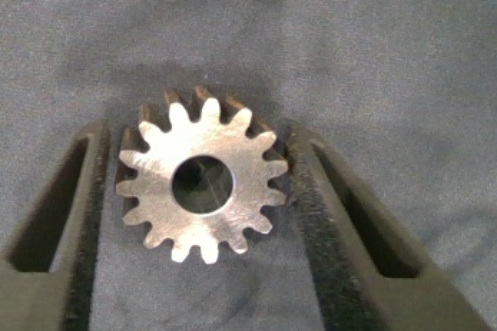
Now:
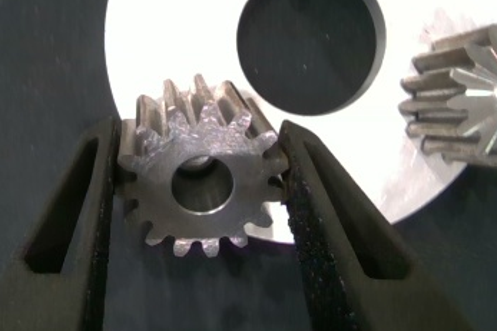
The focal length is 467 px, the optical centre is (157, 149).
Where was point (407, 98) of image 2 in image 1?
out of view
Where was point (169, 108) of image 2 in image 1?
moved
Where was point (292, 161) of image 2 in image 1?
on the gripper
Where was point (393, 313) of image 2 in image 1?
on the gripper
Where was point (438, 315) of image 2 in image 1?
on the gripper
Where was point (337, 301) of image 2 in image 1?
on the gripper
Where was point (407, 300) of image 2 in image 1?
on the gripper
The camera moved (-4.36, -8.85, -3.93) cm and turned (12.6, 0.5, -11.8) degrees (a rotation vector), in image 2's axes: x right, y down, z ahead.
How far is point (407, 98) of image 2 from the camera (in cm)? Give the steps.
Match in image 1: out of view, so can't triangulate
Depth ~ 16.4 cm
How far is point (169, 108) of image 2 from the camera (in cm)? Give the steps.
Match in image 1: it moved, so can't triangulate
Depth ~ 11.1 cm
